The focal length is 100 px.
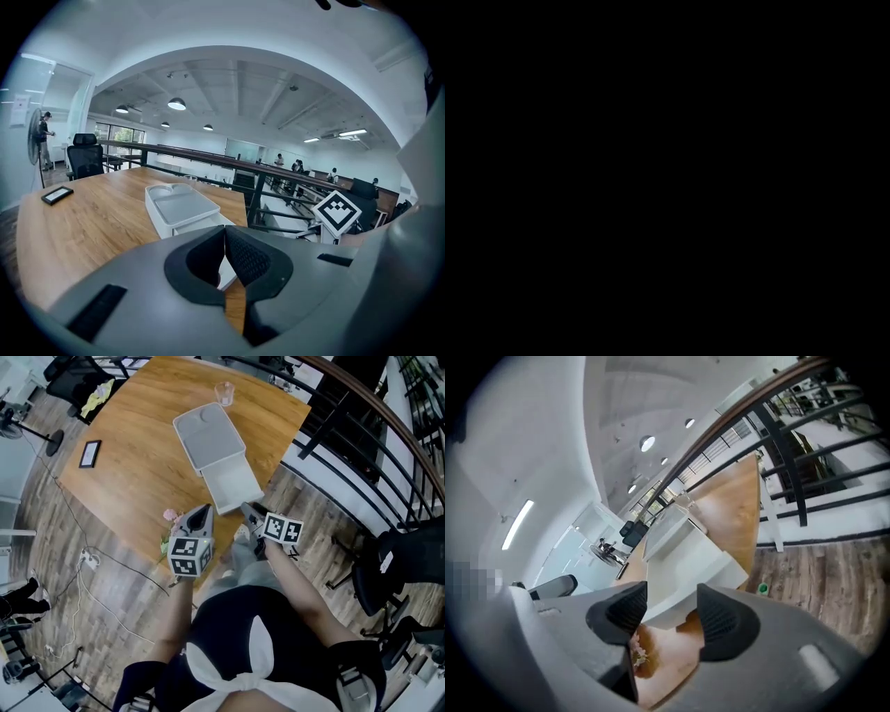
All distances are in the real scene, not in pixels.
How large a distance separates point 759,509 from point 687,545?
20.6cm

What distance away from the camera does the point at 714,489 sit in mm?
452

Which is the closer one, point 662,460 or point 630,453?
point 630,453

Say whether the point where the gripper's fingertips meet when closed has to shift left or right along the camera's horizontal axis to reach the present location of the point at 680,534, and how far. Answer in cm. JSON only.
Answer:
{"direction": "right", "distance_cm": 3.7}

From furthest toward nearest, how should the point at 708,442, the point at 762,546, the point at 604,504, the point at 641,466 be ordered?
the point at 641,466 > the point at 604,504 > the point at 762,546 > the point at 708,442

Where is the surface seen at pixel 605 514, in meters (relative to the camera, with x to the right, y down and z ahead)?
(-2.023, -0.559, 2.996)

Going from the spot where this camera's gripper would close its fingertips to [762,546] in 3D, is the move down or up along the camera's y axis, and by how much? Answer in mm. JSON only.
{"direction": "down", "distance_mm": 73}

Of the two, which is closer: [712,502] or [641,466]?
[712,502]

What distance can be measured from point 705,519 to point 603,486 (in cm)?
283.7

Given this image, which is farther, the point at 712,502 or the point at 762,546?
the point at 762,546

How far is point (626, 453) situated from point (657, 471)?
8.586 feet

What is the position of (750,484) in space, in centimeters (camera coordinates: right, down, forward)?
(25.0, -15.1, 26.5)

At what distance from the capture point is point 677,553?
11.85 inches

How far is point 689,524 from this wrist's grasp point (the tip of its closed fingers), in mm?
201

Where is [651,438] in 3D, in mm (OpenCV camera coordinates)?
(-475, -2513, 2262)

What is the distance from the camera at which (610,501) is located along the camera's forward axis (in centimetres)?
479.8

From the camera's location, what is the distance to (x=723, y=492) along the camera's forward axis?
37.0 centimetres

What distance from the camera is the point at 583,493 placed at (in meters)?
2.524

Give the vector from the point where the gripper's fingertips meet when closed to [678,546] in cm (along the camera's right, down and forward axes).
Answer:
(3.3, -1.0, 20.5)

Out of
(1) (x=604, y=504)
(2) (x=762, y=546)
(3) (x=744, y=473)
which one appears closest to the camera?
(3) (x=744, y=473)

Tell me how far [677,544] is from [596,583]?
3.391 meters

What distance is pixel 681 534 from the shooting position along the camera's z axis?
0.291 meters

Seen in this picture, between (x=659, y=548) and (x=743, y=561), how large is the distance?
203mm

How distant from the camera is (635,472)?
5.235 meters

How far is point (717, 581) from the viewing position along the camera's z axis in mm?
124

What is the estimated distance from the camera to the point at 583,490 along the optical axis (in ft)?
8.261

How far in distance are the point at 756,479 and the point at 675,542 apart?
12.66 inches
